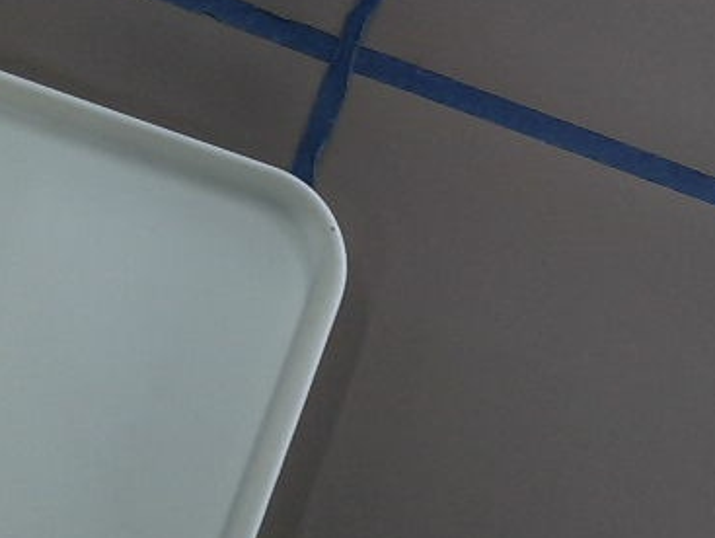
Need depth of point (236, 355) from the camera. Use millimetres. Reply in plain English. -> About 303 mm from the camera.
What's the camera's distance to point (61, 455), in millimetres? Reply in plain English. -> It's roughly 297 mm from the lens.
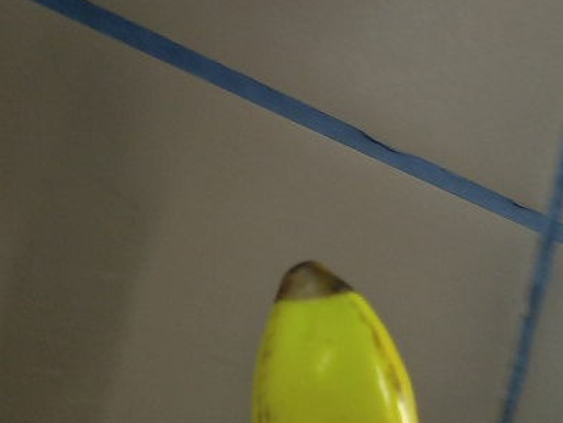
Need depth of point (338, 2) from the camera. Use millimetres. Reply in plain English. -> About 320 mm from the camera.
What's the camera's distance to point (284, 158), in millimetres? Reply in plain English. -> It's roughly 305 mm from the lens.
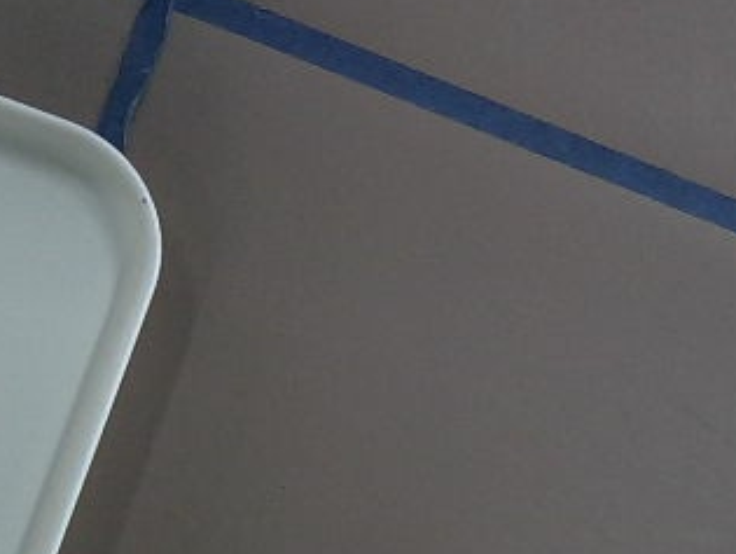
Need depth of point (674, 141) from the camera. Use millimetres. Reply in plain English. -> About 334 mm from the camera.
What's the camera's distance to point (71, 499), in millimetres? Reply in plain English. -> It's roughly 282 mm from the lens.
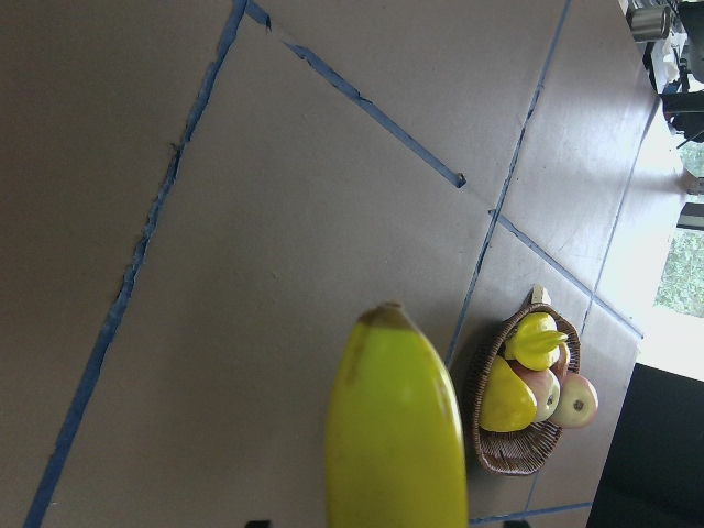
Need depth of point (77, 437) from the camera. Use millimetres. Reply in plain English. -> About 316 mm from the camera.
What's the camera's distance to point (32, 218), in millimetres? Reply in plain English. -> It's roughly 278 mm from the lens.
